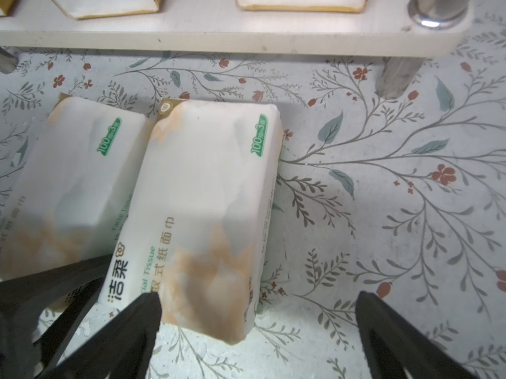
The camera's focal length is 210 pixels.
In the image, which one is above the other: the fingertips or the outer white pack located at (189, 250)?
the outer white pack located at (189, 250)
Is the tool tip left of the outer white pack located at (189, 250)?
no
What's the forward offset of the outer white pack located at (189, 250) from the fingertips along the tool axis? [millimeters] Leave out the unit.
29
